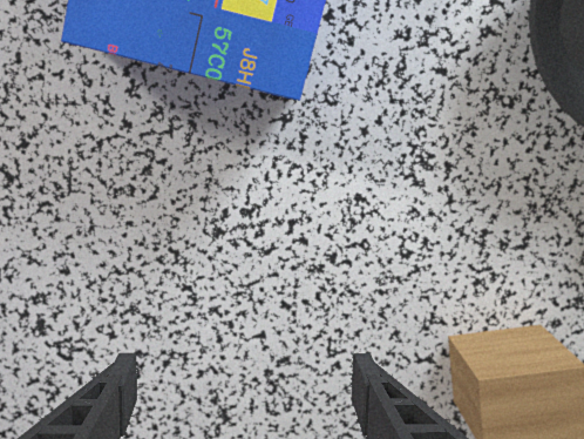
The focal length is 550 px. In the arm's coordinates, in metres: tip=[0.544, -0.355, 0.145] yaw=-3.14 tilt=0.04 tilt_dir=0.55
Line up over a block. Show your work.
Block: pixel (520, 389)
Spot straight below the gripper: (255, 219)
Offset right in the image ~ 0.143 m
Offset up in the image ~ -0.076 m
Image right, in the arm's axes = (cos(yaw), sin(yaw)) = (cos(-3.14), sin(-3.14)) = (-1.000, -0.002)
Image up, in the arm's axes = (-sin(yaw), cos(yaw)) = (0.002, -1.000)
Move = offset right * image right + offset up * image up = 0.143 * (-1.000, -0.002) + (-0.076) * (0.002, -1.000) = (-0.143, 0.076) m
Goal = tip + move = (0.544, -0.355) + (-0.143, 0.076) = (0.401, -0.279) m
Distance to move = sqrt((-0.143)**2 + 0.076**2) = 0.162 m
Already lined up (within 0.02 m)? 0.162 >= 0.02, so no
